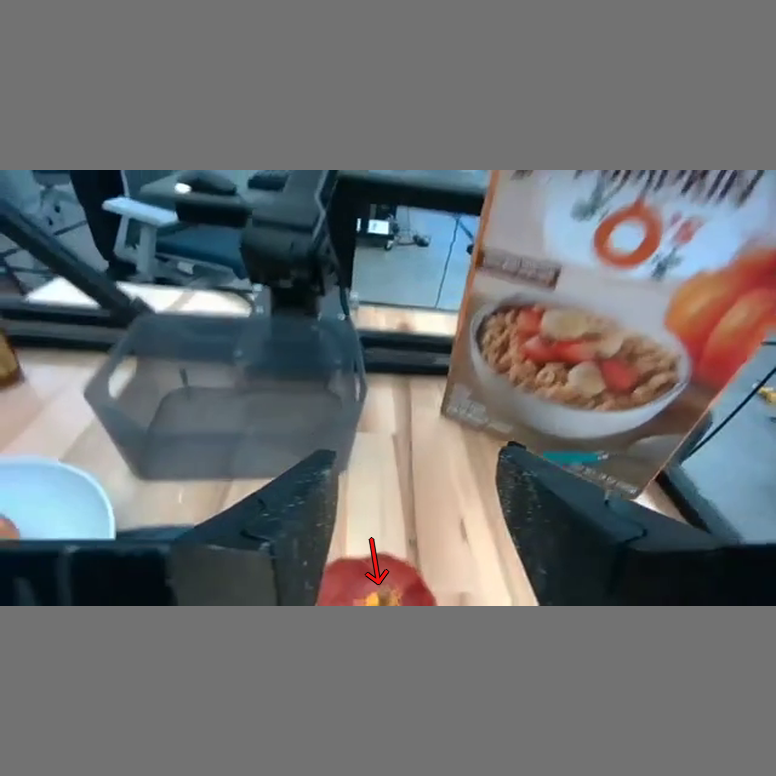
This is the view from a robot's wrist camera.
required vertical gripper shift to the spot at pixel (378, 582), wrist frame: down: 94 mm
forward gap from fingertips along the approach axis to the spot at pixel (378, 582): 45 mm
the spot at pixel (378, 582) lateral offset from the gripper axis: left: 13 mm
